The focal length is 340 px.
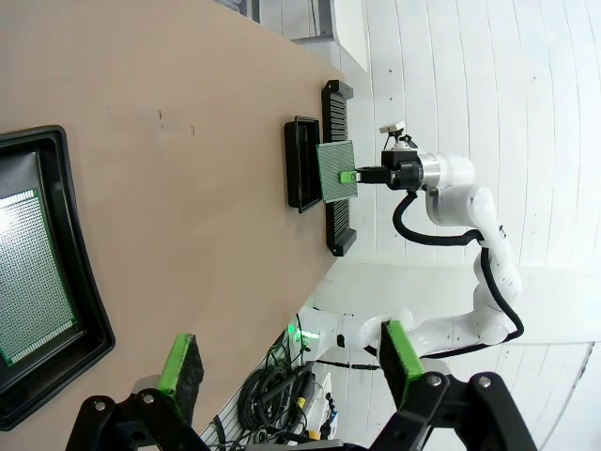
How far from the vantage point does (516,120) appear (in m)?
1.66

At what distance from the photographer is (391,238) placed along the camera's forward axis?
2070 mm

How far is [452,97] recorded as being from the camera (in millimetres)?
1774

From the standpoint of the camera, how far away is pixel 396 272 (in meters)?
2.08

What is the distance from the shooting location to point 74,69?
220 mm

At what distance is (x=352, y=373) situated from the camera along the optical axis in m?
2.39

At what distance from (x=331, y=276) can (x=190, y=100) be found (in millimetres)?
1961

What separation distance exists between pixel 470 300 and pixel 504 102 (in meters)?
1.23

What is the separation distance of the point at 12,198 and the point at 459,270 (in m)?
2.14

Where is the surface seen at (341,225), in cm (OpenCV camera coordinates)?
(12.0, -1.5, 99.1)

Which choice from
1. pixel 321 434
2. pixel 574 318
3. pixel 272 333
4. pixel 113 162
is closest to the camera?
pixel 113 162

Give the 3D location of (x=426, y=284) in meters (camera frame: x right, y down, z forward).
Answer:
(0.795, 0.339, 2.021)

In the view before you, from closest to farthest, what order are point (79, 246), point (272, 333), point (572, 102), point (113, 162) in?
1. point (79, 246)
2. point (113, 162)
3. point (272, 333)
4. point (572, 102)

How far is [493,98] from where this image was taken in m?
1.68

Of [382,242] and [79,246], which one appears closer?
[79,246]

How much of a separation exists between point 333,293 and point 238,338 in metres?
1.80

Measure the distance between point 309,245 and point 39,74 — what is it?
67.1cm

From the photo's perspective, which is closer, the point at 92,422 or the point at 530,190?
the point at 92,422

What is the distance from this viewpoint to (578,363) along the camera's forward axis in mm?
1726

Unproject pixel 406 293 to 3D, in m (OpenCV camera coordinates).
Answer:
(0.676, 0.405, 2.078)

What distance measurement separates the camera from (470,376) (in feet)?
6.75

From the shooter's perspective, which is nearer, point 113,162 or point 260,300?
point 113,162

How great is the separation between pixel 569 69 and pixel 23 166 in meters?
2.41
